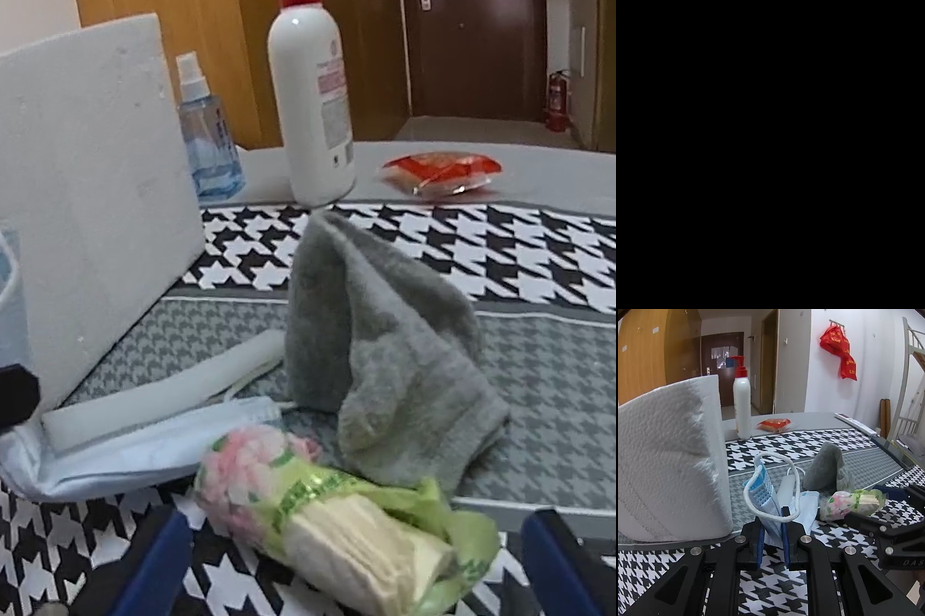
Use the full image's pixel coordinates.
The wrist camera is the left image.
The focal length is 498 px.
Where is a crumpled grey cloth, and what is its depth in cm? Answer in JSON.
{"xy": [387, 347], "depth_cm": 13.9}
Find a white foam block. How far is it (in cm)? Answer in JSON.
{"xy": [47, 177], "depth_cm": 17.5}
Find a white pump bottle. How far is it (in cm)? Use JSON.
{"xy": [310, 96], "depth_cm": 28.8}
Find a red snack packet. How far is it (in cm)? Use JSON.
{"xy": [444, 169], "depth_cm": 31.6}
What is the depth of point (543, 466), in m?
0.160
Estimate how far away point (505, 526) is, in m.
0.145
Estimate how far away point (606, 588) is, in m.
0.076
